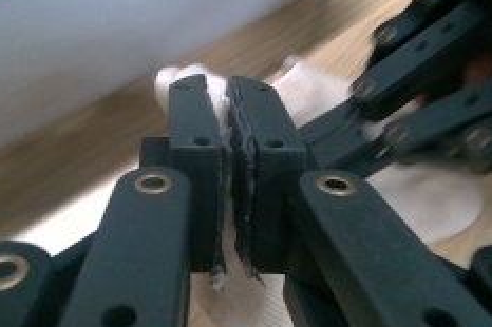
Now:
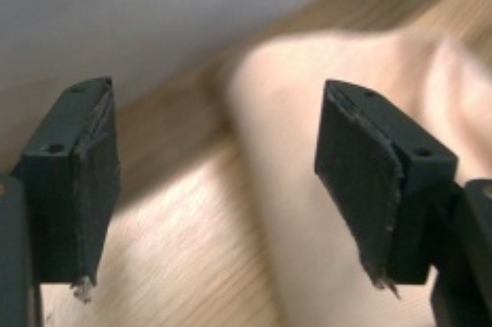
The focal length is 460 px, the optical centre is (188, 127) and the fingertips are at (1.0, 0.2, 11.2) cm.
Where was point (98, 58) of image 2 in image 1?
[68, 60]
